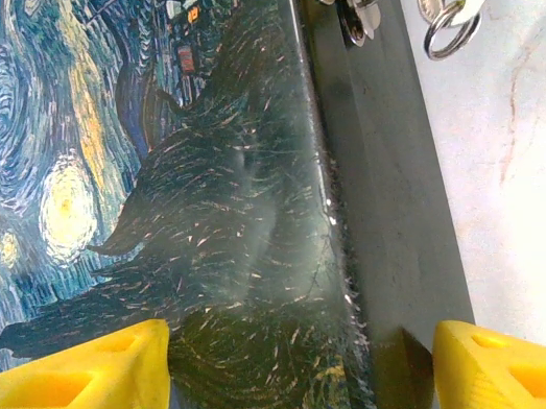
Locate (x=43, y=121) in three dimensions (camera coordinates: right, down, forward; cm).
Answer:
(-7.2, -2.6, 13.2)

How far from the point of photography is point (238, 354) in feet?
0.268

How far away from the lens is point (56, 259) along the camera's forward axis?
0.126 metres

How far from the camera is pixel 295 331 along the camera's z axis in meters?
0.074

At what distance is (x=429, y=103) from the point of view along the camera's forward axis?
0.141 m

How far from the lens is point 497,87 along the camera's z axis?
5.05 inches

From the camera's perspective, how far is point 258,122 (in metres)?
0.080

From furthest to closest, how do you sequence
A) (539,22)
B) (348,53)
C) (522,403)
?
(539,22), (348,53), (522,403)

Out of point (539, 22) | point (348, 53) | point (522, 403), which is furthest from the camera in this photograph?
point (539, 22)

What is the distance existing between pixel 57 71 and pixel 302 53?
89mm

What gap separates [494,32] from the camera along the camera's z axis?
0.129 metres

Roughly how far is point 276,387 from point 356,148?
4.8 centimetres

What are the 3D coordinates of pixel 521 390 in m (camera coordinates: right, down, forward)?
(0.038, 0.028, 0.060)

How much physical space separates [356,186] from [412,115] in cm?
6.5

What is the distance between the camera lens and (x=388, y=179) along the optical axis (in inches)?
3.65

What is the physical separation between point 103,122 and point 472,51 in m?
0.118

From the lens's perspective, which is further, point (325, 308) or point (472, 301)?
point (472, 301)

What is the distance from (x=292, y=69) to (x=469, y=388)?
67 millimetres

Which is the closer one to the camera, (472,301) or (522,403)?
(522,403)

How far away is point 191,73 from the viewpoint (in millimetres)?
91

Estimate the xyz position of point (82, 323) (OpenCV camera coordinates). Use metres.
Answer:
(-0.053, 0.033, 0.117)

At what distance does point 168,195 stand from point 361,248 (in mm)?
47

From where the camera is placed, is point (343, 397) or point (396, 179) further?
point (396, 179)
